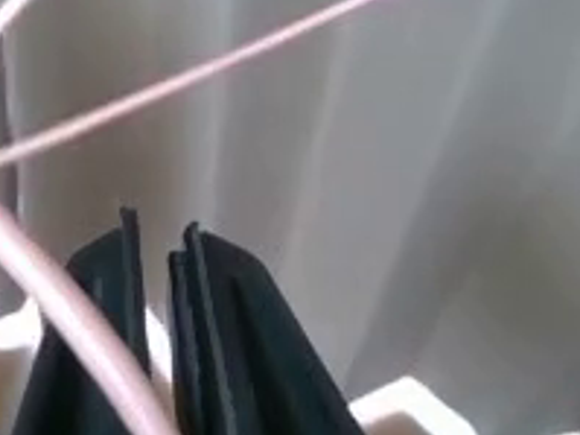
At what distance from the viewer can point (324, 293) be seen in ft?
3.211

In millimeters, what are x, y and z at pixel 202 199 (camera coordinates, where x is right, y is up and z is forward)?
(-81, 15, 887)

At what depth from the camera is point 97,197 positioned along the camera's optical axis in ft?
2.977

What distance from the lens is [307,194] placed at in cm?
85.8

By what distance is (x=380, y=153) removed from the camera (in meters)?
0.808

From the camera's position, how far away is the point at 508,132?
772 mm

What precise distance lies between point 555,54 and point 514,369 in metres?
0.432

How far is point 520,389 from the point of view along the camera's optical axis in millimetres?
1075

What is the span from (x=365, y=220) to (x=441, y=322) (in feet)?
0.585

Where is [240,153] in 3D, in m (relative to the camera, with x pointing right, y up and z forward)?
(-0.043, 0.053, 0.828)

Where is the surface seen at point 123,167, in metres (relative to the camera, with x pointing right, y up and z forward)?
(-0.149, 0.044, 0.858)

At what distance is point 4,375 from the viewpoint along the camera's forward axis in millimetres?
1171

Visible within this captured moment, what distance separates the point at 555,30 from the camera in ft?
2.277

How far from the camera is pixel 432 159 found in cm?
80.5
